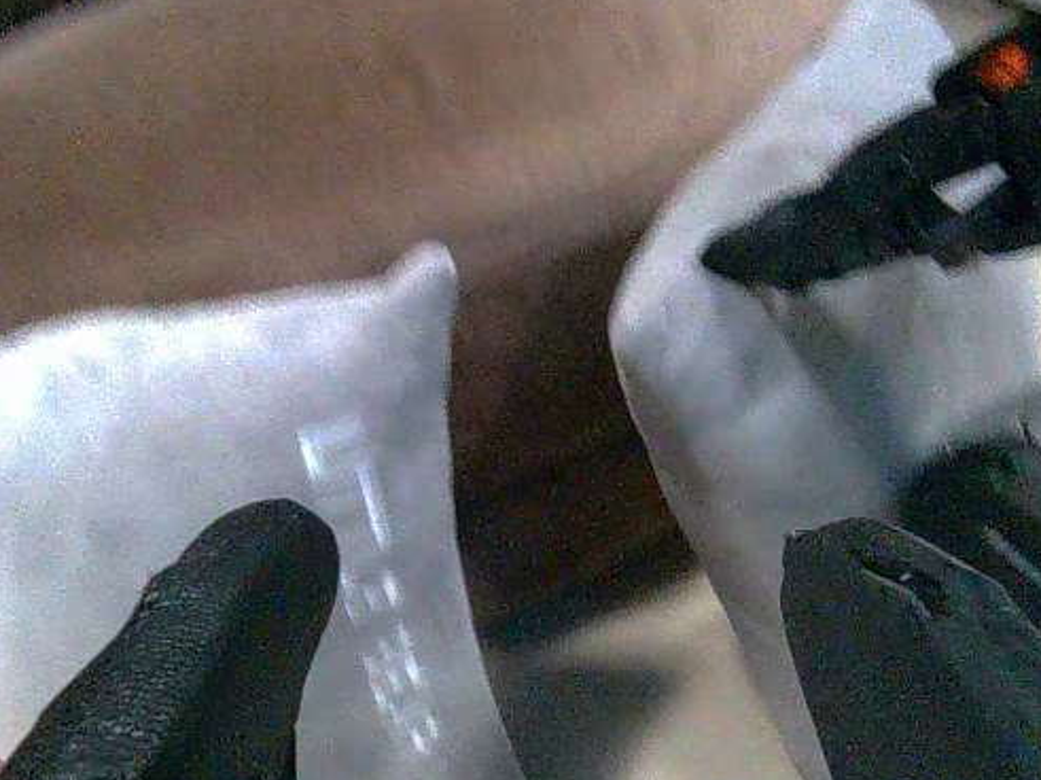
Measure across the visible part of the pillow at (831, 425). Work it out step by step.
Real span: about 17.3 cm
Edges: (661, 481), (1038, 358)
Span in pixels = sqrt((1038 - 661)^2 + (481 - 358)^2) = 397 px
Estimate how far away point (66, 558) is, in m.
0.306
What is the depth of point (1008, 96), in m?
0.231
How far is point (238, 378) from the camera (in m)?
0.305
